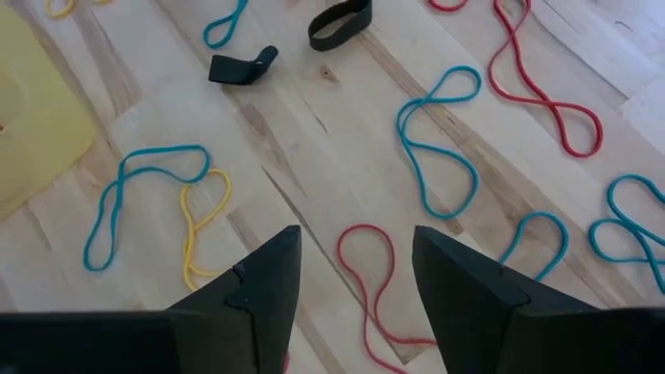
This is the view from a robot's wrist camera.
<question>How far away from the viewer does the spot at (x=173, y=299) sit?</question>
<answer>24.8 centimeters.</answer>
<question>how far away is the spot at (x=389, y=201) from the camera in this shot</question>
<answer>It's roughly 24.0 centimeters from the lens.</answer>
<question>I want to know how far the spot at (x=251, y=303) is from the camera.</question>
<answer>It's 6.0 centimeters away.</answer>
